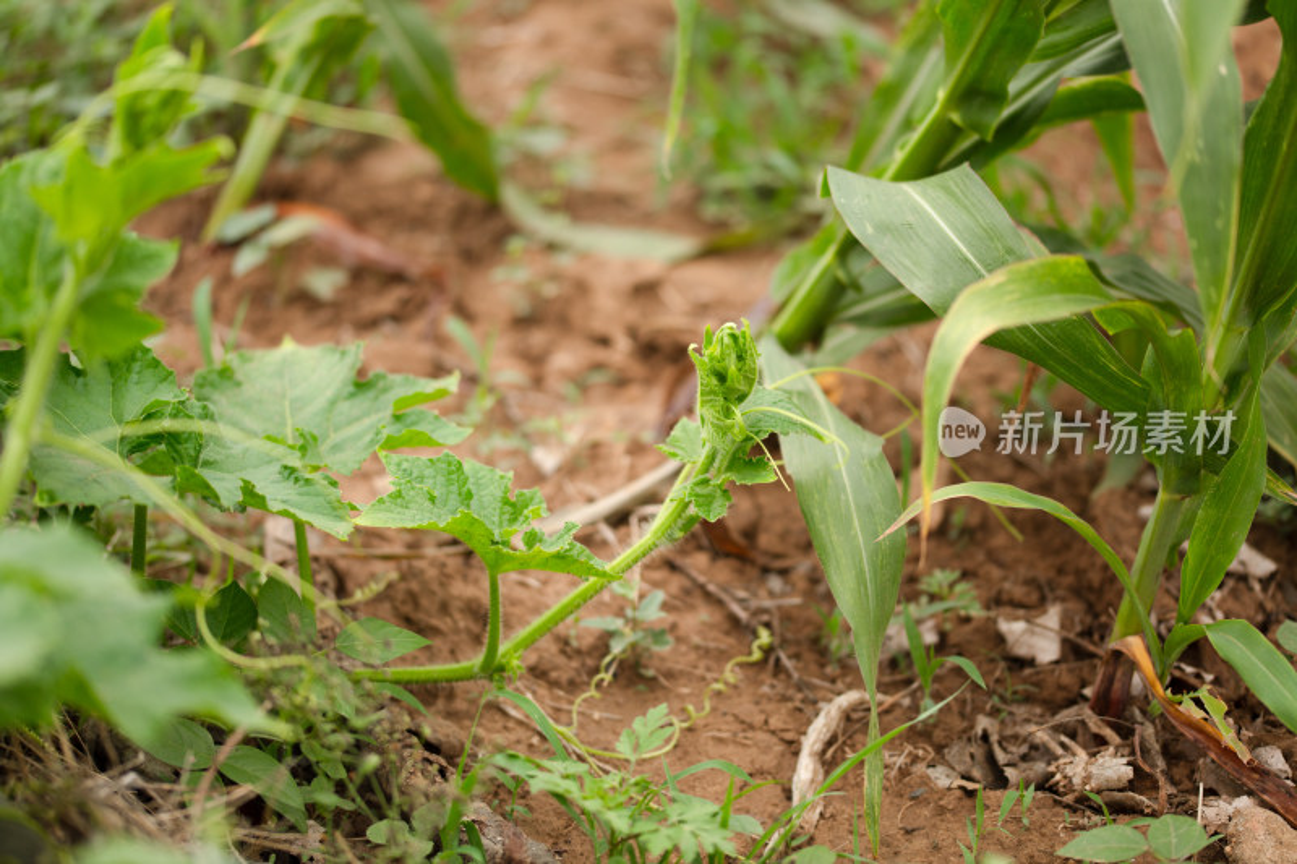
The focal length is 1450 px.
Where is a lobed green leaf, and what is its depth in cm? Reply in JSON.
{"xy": [477, 514], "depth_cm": 65.1}
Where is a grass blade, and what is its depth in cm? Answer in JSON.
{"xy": [968, 253], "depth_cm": 71.0}
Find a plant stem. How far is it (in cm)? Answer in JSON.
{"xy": [560, 608], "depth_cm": 69.2}
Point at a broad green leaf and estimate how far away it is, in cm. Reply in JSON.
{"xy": [845, 527], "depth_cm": 71.3}
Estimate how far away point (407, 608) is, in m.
0.796
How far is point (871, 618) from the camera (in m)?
0.689
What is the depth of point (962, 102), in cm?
77.3
